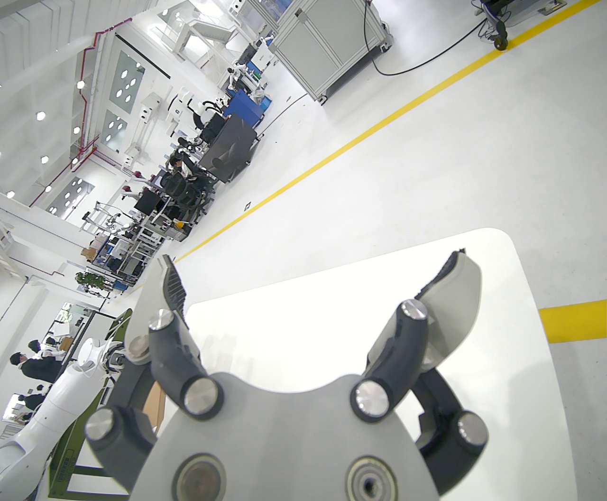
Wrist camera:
> Please tell me the depth of the point at 286,219 as seen from the camera. In feet, please. Answer in a sentence.
From the lens, the point at 286,219 is about 6.4ft away.
> Given the point at 280,257 and the point at 457,189, return the one farther from the camera. Answer in a sentence.
In terms of distance to the camera, between the point at 280,257 and the point at 457,189 the larger belongs to the point at 280,257.
> How far from the camera would you say the point at 179,111 is in feet? Answer in a sentence.
Measured from the camera, the point at 179,111 is 9.5ft away.
> Estimate how far from the lens the point at 172,40 is. In feet, please. Answer in a sentence.
In camera coordinates, the point at 172,40 has a depth of 18.4ft.
> What's the as-the-crow-flies distance from the point at 293,157 to the point at 179,111 in feet? Answer in a sentence.
From the point at 293,157 to the point at 179,111 it is 5.8ft.
> Camera-wise, the point at 530,148 or the point at 293,157, which is closer? Answer in a sentence.
Between the point at 530,148 and the point at 293,157, the one closer to the camera is the point at 530,148.
